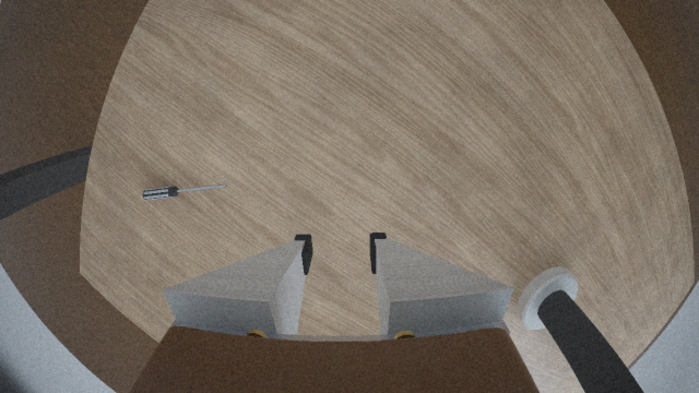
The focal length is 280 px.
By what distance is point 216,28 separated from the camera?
19.9 cm

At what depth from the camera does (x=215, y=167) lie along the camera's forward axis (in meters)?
0.240

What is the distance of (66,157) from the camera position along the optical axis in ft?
2.849

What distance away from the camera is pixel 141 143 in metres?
0.234

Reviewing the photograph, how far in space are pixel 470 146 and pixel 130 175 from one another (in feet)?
1.174

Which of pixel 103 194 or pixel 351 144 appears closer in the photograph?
pixel 351 144

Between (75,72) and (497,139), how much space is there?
2046 millimetres

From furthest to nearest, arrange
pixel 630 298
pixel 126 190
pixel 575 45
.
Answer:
pixel 630 298 > pixel 126 190 > pixel 575 45

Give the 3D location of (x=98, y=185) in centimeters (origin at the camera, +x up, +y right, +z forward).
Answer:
(1.5, -32.1, 25.1)

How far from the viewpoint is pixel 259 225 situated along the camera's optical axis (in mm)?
257

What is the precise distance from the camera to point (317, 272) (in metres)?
0.272

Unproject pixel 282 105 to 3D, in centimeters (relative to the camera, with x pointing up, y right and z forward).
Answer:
(7.7, -5.7, 22.1)

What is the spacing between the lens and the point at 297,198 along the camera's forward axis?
9.73 inches

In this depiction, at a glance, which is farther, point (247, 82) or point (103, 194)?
point (103, 194)

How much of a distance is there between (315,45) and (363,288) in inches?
9.32

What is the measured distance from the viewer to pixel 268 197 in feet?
0.813

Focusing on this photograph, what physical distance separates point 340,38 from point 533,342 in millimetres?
460
